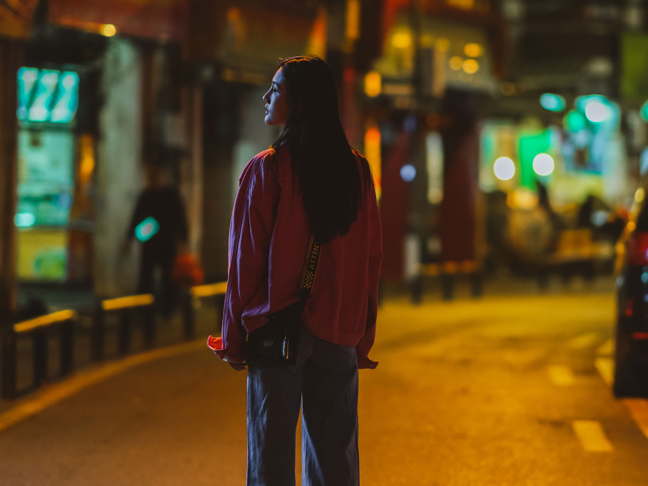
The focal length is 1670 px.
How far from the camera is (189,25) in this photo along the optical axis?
80.1 feet

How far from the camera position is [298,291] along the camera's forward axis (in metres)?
5.53

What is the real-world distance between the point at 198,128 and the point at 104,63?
2.13m

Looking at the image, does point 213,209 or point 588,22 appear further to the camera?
point 588,22

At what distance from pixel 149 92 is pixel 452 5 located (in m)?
10.9

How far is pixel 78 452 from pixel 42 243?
1412 cm

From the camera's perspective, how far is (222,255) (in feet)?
91.0

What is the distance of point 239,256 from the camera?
220 inches

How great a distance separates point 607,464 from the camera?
951 centimetres

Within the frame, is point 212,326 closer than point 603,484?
No

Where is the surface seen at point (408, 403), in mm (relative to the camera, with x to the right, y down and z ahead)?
(627, 1201, 12464)

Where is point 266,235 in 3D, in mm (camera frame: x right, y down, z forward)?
(-191, -26, 5592)

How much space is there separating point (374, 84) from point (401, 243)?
127 inches

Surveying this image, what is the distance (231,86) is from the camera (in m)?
27.3

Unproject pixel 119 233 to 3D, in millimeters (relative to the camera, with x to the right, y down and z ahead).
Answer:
(-2897, -134, 23954)

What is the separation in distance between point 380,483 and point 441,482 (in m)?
0.33

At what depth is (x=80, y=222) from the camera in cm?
2385

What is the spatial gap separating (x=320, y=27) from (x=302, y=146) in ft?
75.6

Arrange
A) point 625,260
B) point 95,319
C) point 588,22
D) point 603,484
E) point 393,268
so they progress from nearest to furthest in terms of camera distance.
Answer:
point 603,484, point 625,260, point 95,319, point 393,268, point 588,22

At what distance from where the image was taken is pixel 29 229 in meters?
23.8

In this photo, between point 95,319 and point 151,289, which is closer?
point 95,319

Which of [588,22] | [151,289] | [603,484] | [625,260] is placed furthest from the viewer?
[588,22]

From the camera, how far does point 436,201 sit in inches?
1372
